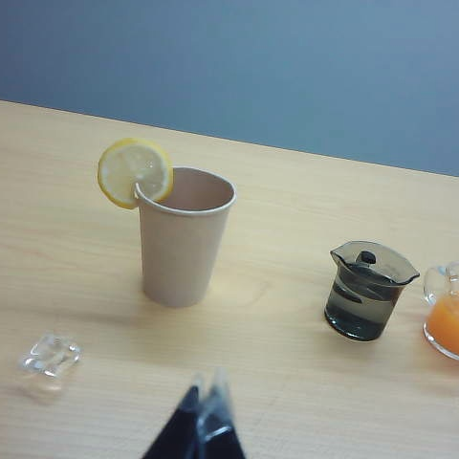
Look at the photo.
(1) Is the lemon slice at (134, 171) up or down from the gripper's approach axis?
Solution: Down
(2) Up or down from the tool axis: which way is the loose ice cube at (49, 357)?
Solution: Down
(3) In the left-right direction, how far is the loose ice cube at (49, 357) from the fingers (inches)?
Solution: Left: 4.6 inches
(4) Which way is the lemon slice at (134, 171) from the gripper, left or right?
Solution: Left
